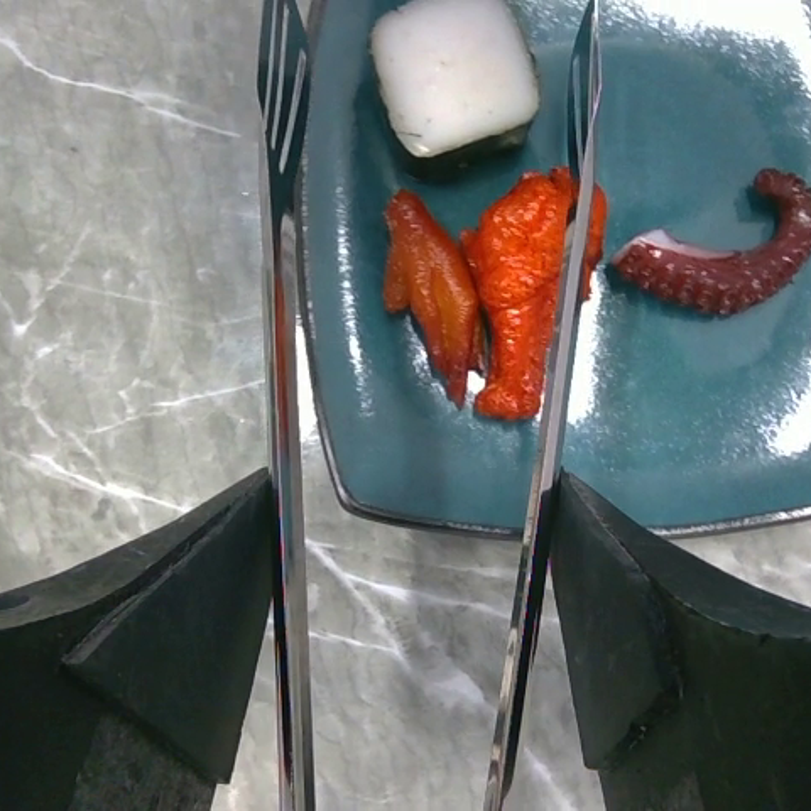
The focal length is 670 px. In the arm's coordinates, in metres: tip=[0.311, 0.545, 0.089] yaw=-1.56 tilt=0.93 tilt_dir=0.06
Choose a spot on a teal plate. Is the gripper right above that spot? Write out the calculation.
Teal plate: at (789, 409)
Going straight down, the gripper lands at: (432, 473)
Offset right in the picture ≈ 0.103 m
Offset up in the picture ≈ 0.019 m
Picture right, in the arm's axes = (cos(yaw), sin(yaw)) = (cos(-1.56), sin(-1.56)) = (0.011, -1.000)
Picture up, in the arm's axes = (-sin(yaw), cos(yaw)) = (1.000, 0.011)
Move = offset right × picture right + offset up × picture up = 0.103 × (0.011, -1.000) + 0.019 × (1.000, 0.011) = (0.020, -0.103) m
Target = tip + move = (0.311, 0.545) + (0.020, -0.103) = (0.331, 0.442) m
Length of the move = √(0.020² + (-0.103)²) = 0.105 m
Lined up (within 0.02 m)? 0.105 ≥ 0.02, so no
